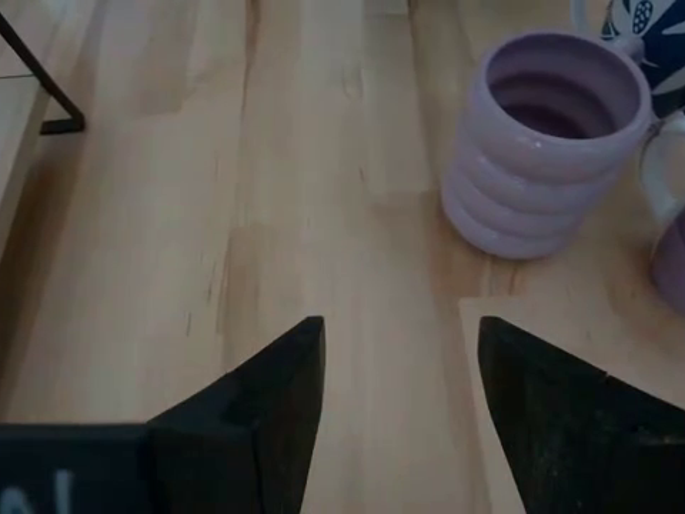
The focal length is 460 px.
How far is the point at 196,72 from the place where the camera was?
0.38 m

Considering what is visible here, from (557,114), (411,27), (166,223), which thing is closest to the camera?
(557,114)

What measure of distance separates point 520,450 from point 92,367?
0.839 ft

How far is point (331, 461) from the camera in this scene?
0.782ft

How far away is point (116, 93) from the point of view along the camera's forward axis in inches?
14.67

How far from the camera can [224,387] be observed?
7.1cm

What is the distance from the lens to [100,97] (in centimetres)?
37.1

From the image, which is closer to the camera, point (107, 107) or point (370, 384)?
point (370, 384)

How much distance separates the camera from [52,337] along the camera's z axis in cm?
27.7

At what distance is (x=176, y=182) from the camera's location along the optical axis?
0.33 meters

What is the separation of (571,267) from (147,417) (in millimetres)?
265

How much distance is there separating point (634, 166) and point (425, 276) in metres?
0.18

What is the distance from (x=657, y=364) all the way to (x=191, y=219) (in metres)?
0.30

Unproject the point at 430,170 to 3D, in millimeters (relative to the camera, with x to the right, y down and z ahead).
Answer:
(62, -61, 325)

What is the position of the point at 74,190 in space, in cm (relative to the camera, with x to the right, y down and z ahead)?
(-18.5, -4.6, 32.9)

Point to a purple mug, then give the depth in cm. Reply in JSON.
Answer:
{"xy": [551, 143], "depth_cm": 19.8}

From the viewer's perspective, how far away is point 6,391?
263 millimetres

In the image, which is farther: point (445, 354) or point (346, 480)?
point (445, 354)
